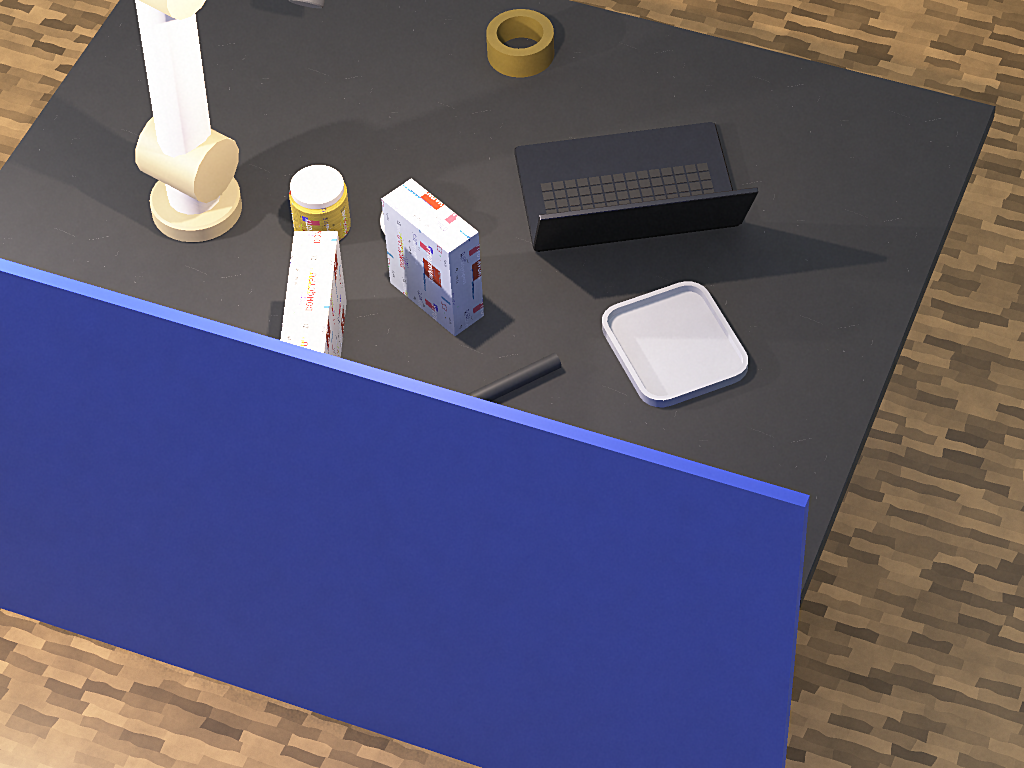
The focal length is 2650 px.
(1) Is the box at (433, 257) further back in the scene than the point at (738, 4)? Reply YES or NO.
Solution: NO
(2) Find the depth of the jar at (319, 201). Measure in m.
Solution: 4.01 metres
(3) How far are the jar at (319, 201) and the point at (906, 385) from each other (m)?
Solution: 1.23 metres
